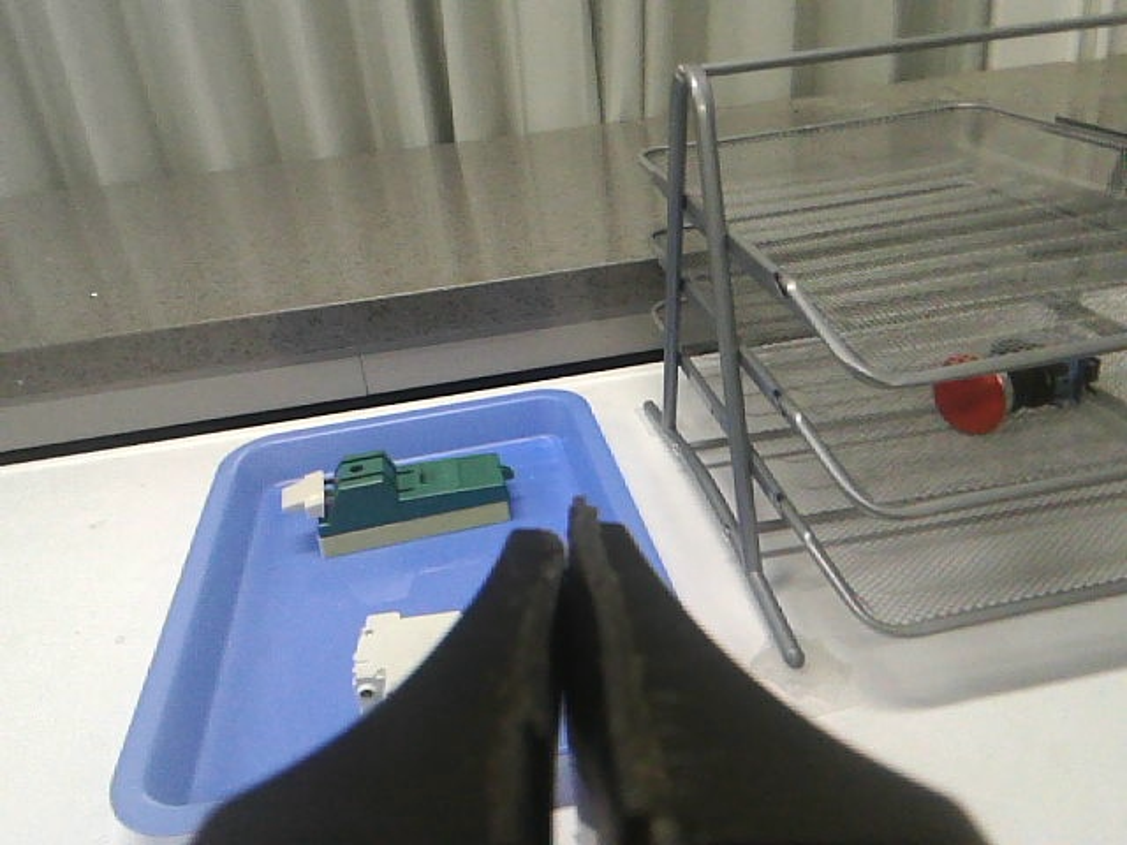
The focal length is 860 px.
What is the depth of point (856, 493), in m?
0.349
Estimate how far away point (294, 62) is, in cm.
111.9
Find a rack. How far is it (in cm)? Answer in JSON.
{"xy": [941, 242], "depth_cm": 51.4}
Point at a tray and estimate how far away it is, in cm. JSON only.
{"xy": [249, 687], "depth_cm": 45.6}
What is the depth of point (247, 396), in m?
0.718
